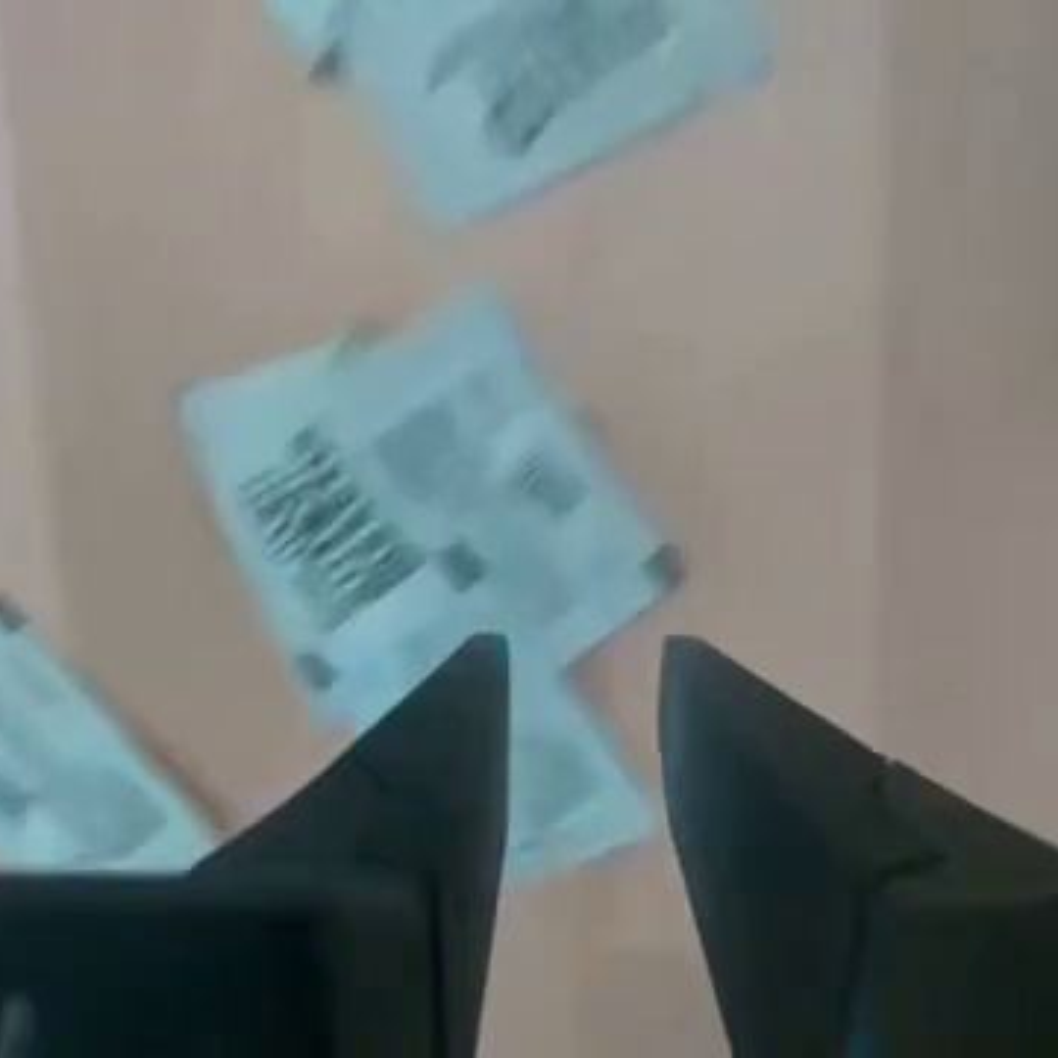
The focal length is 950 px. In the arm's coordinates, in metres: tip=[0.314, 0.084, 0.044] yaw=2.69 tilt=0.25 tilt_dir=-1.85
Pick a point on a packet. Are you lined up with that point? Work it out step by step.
Packet: at (433, 521)
Spot straight below the gripper: (569, 601)
Offset right in the image ≈ -0.024 m
Offset up in the image ≈ 0.014 m
Image right, in the arm's axes = (cos(yaw), sin(yaw)) = (cos(2.69), sin(2.69)) = (-0.900, 0.436)
Image up, in the arm's axes = (-sin(yaw), cos(yaw)) = (-0.436, -0.900)
Move = offset right × image right + offset up × image up = -0.024 × (-0.900, 0.436) + 0.014 × (-0.436, -0.900) = (0.015, -0.023) m
New position = tip + move = (0.314, 0.084) + (0.015, -0.023) = (0.329, 0.061) m
Length of the move = √(0.015² + (-0.023)²) = 0.027 m
Lined up (within 0.02 m)? 0.027 ≥ 0.02, so no
